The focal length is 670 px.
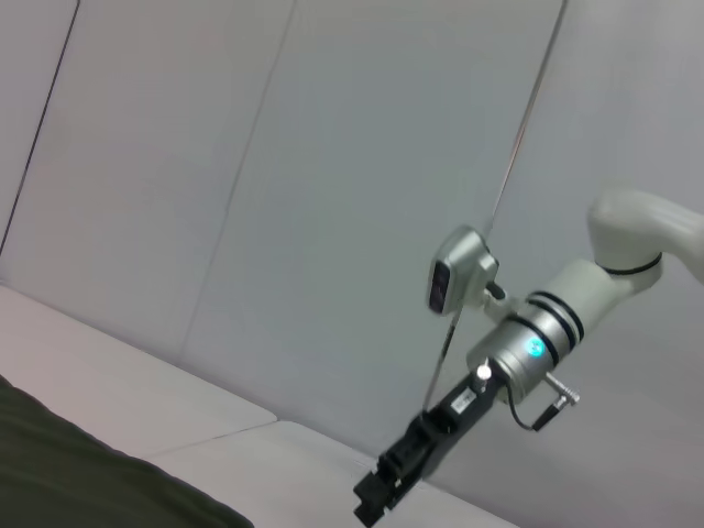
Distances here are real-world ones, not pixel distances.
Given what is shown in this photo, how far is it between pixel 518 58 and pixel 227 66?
40.5cm

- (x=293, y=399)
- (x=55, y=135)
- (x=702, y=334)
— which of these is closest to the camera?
(x=702, y=334)

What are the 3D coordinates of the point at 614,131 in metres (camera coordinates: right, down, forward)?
(0.314, -0.159, 0.789)

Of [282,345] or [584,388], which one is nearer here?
[584,388]

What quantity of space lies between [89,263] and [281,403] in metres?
0.374

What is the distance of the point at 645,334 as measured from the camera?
76.7cm

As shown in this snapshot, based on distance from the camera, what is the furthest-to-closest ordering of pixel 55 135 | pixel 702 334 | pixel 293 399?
pixel 55 135 > pixel 293 399 > pixel 702 334

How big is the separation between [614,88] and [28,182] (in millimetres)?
865

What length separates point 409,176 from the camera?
2.841ft

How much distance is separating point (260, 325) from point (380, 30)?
42.8cm

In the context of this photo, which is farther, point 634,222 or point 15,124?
point 15,124

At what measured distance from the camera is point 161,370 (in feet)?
3.035

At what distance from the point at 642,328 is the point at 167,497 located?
54.3cm

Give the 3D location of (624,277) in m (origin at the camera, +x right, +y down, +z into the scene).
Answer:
(0.243, 0.009, 0.587)

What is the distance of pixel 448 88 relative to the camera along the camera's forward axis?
0.855m

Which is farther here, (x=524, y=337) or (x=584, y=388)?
(x=584, y=388)

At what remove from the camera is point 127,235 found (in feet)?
3.299

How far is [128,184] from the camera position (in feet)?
3.310

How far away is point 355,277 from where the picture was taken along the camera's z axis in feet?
2.899

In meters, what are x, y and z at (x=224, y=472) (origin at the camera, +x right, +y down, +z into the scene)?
(-0.117, 0.200, 0.658)

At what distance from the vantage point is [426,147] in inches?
33.88

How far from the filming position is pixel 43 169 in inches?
41.83

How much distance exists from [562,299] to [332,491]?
0.316m
